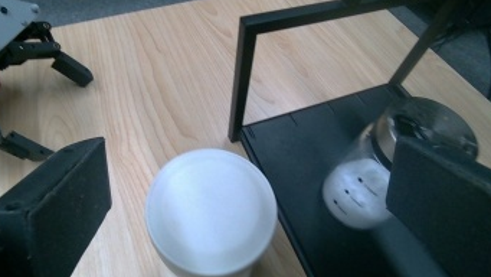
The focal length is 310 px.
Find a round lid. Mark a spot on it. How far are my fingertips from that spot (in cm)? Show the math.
Where the fingertips would meet: pixel (241, 146), depth ~ 11.2 cm
Round lid: pixel (212, 202), depth ~ 13.3 cm
Forward = object depth - fingertip depth = 13.3 - 11.2 = 2.1 cm
Right of the fingertips ~ -1.1 cm
Down from the fingertips ~ 2.5 cm
Straight-line distance = sqrt(forward**2 + right**2 + down**2) = sqrt(2.1**2 + (-1.1)**2 + 2.5**2) = 3.4 cm
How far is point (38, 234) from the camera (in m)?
0.06
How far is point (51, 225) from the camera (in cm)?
6.4
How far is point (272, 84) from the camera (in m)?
0.37
